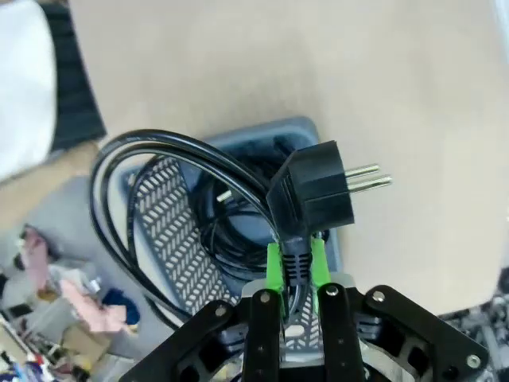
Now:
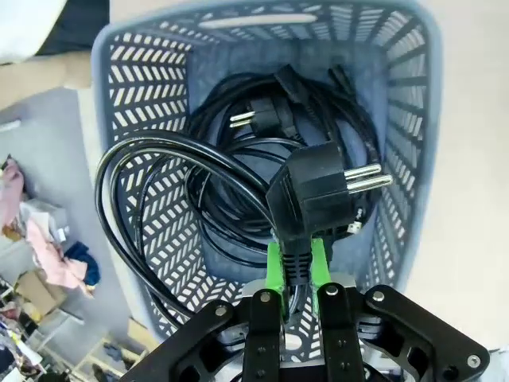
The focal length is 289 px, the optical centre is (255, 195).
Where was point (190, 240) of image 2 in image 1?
[212, 276]
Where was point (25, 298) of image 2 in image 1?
[73, 351]
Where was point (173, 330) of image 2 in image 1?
hidden
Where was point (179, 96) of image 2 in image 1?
[179, 184]
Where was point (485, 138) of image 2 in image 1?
[405, 157]
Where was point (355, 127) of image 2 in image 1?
hidden
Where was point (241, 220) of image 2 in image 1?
[244, 255]
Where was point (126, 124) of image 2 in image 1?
[152, 220]
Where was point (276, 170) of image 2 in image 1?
[258, 218]
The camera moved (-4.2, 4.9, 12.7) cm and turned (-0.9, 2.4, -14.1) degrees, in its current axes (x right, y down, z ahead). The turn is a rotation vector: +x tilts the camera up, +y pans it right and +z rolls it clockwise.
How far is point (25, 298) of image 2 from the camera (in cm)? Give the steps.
Match in image 1: (73, 351)
Lens distortion: too large to triangulate
Depth by eye ≈ 214.6 cm
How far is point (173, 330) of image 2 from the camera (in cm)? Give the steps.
Match in image 1: hidden, so can't triangulate
Depth by eye ≈ 28.8 cm
